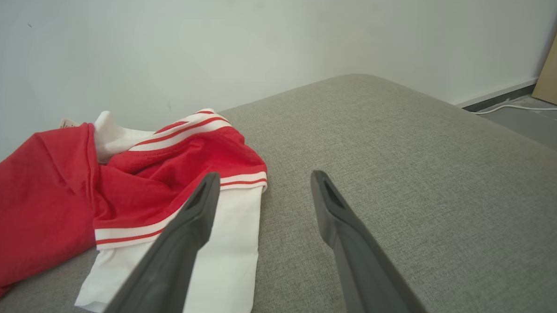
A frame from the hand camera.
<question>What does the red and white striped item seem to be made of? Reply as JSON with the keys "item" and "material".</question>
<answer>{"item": "red and white striped item", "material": "fabric"}</answer>
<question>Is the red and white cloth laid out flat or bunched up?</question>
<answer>It is partly bunched up, with folds and creases in it.</answer>
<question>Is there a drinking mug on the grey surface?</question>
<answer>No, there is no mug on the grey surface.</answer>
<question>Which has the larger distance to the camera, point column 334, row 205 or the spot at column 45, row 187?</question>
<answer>I'd go with the spot at column 45, row 187.</answer>
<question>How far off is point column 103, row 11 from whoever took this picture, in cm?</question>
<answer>Depth: 42.1 centimeters.</answer>
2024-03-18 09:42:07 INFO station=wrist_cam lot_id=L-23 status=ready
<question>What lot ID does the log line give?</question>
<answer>L-23</answer>
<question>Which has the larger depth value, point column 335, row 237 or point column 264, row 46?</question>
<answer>Point column 264, row 46 is deeper.</answer>
